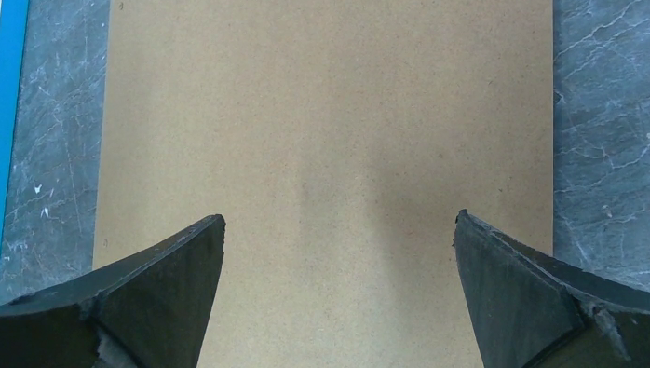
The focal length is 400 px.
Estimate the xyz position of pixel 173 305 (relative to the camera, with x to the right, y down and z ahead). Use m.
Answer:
(-0.039, 0.031, 0.106)

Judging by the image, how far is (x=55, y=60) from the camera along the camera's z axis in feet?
1.177

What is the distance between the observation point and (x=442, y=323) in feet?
0.604

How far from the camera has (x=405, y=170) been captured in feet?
0.645

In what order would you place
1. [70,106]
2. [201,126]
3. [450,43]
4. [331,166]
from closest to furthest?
[450,43] → [331,166] → [201,126] → [70,106]

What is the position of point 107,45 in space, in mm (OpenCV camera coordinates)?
(-171, -110, 322)

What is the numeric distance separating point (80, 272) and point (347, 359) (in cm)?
23.5

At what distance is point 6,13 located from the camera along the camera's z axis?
0.377m

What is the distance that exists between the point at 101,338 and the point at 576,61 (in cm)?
18.8

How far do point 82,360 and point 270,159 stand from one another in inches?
6.82

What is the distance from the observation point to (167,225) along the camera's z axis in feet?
0.905

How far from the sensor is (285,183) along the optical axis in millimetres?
231

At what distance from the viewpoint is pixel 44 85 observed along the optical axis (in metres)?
0.366

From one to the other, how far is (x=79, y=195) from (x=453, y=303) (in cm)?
29.8

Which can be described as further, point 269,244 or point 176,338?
point 269,244

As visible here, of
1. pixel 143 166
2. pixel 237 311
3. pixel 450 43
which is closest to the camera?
pixel 450 43

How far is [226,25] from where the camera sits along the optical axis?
0.260 m

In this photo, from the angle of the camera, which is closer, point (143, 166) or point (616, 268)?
point (616, 268)

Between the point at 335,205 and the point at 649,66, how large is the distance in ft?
0.488

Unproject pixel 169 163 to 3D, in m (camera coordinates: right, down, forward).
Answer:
(-0.106, -0.014, 0.280)

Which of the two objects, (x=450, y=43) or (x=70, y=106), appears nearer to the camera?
(x=450, y=43)

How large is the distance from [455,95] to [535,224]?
6.8cm

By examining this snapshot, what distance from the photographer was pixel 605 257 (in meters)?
0.154
